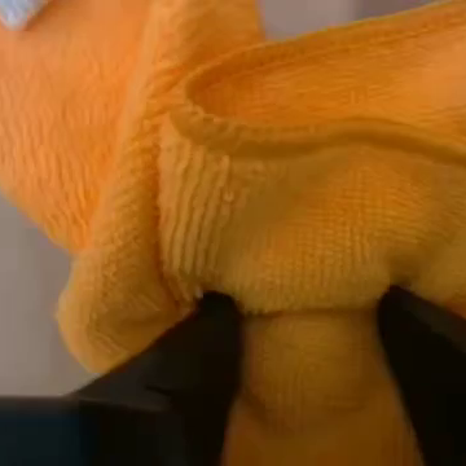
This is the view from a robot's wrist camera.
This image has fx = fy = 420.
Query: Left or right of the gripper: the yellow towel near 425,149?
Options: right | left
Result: right
